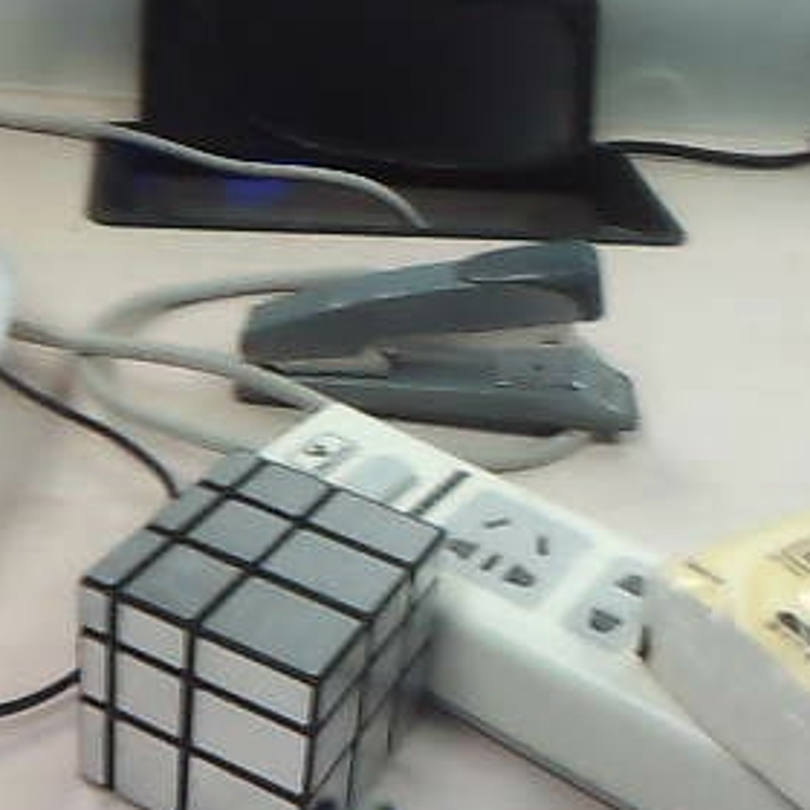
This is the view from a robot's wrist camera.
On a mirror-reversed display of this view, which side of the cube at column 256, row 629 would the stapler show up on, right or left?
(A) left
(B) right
A
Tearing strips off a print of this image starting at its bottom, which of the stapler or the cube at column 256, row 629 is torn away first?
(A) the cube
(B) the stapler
A
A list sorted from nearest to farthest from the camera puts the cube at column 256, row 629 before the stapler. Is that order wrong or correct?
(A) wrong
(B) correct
B
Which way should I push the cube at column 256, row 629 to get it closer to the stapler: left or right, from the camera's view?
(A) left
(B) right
B
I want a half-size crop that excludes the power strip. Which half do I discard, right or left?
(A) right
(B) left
A
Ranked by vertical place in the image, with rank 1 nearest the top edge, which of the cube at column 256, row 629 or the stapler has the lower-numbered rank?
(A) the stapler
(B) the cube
A
